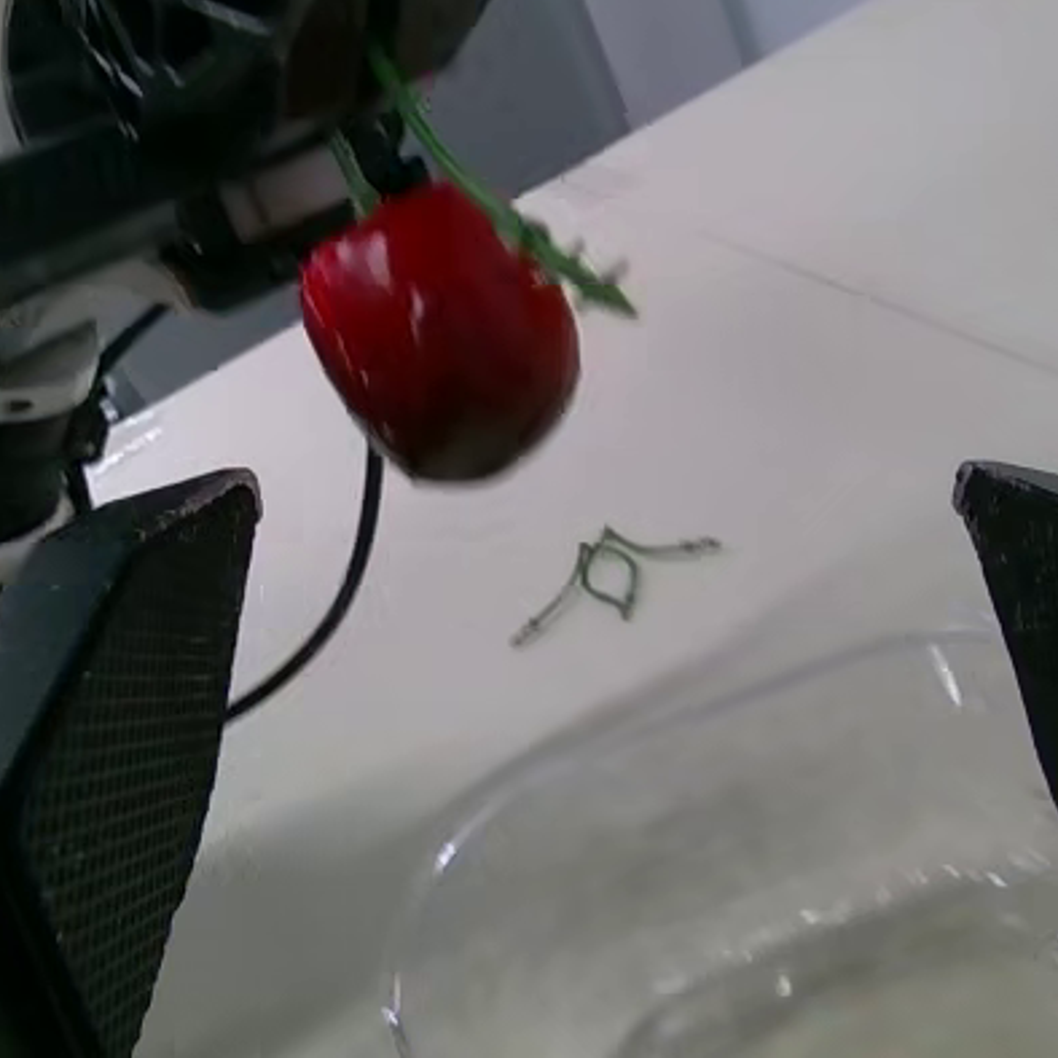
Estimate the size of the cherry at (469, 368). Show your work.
Actual size ≈ 2.9 cm
Edge pixels: (354, 225), (532, 447)
Size in the image = √((532 - 354)² + (447 - 225)²) = 285 px
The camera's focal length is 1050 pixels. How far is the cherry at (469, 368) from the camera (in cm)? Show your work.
Distance = focal length · actual size / size in the image = 1050 · 2.9 / 285 = 10.7 cm
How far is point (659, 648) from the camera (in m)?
0.344
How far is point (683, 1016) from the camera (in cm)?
24.5
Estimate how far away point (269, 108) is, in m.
0.124
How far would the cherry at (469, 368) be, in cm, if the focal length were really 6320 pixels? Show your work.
Distance = focal length · actual size / size in the image = 6320 · 2.9 / 285 = 64.3 cm
